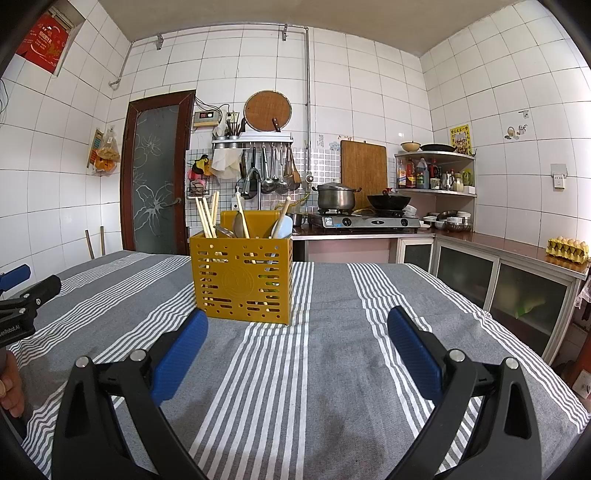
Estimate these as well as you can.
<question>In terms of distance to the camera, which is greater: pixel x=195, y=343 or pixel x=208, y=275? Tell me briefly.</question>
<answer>The farther one is pixel x=208, y=275.</answer>
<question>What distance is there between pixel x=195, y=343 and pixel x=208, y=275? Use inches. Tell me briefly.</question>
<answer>Best guess: 9.4 inches.</answer>
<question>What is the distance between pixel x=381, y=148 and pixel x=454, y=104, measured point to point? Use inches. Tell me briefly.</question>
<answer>Around 36.5 inches, point to point.</answer>
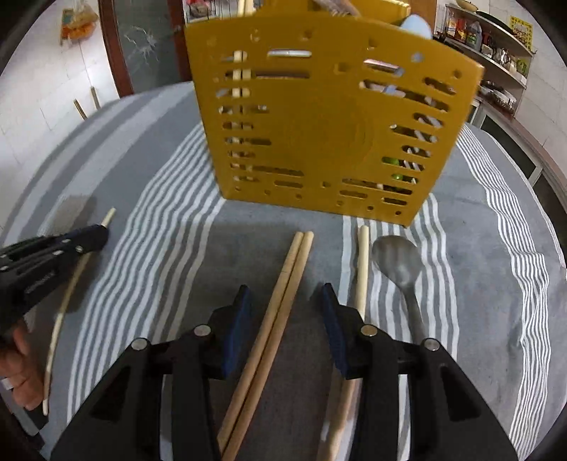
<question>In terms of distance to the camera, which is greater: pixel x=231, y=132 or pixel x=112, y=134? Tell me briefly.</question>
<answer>The farther one is pixel x=112, y=134.</answer>
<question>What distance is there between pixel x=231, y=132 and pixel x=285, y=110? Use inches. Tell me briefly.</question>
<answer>Best guess: 1.4 inches.</answer>
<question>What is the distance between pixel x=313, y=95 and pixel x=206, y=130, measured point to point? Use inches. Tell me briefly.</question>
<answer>Around 2.6 inches, point to point.</answer>
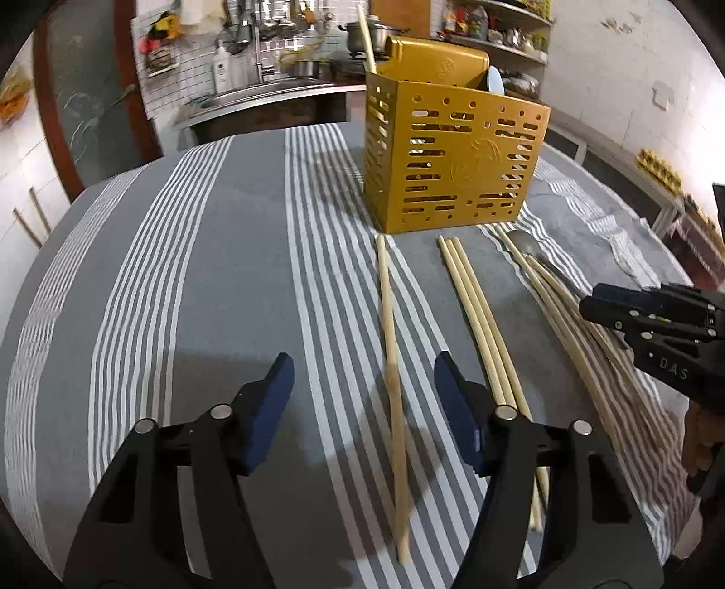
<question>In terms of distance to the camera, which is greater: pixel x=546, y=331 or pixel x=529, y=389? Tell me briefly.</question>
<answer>The farther one is pixel x=546, y=331.</answer>
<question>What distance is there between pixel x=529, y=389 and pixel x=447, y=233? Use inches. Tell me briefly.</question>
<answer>Best guess: 5.7 inches.</answer>
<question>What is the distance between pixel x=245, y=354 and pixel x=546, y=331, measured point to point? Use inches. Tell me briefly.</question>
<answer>Around 7.9 inches, point to point.</answer>
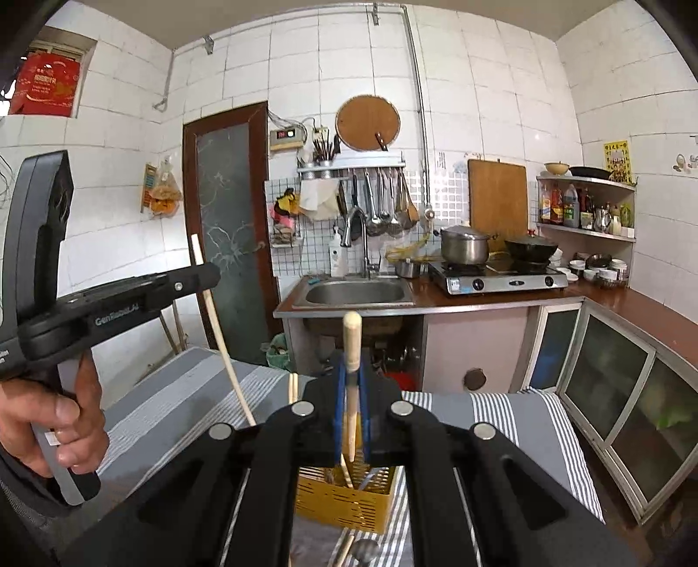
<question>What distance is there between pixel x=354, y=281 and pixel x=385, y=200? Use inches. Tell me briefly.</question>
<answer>Best guess: 18.4 inches.</answer>
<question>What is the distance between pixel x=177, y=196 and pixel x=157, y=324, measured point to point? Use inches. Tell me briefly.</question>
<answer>Around 34.9 inches, point to point.</answer>
